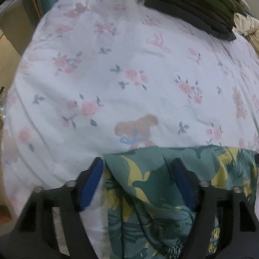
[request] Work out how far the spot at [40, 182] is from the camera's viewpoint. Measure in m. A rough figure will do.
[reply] Maybe 0.10 m.
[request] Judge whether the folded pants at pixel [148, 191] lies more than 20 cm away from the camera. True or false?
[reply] false
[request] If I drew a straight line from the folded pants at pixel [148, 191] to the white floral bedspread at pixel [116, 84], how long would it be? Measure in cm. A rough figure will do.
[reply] roughly 13 cm
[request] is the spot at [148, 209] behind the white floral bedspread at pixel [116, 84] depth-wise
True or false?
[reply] false
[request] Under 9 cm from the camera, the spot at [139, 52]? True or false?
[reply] false
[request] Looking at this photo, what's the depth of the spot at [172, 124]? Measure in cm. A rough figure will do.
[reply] It's roughly 15 cm from the lens.
